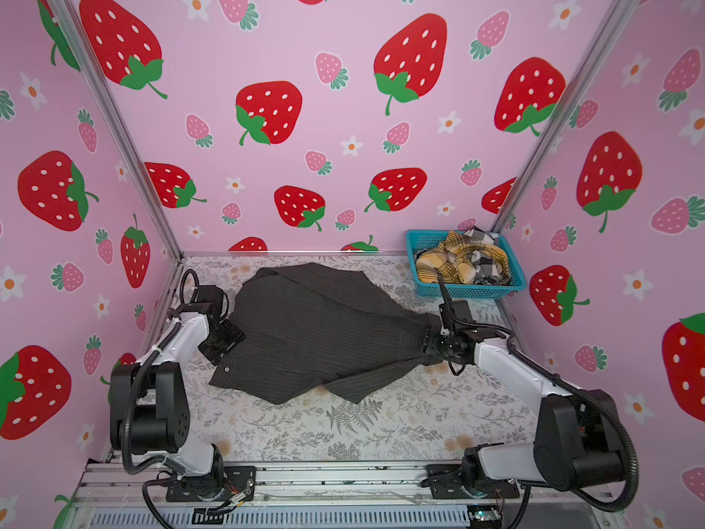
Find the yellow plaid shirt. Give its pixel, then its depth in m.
(450, 261), 1.081 m
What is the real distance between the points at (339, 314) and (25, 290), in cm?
77.6
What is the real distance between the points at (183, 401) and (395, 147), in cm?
87.1
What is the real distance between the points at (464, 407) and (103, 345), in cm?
96.7
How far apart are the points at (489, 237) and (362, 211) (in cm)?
45.2
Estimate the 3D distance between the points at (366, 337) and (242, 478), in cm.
50.3
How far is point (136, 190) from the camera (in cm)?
100.6
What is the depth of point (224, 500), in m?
0.727
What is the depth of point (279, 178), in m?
1.040
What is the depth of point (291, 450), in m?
0.806
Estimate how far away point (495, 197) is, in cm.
107.6
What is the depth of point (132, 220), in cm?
99.2
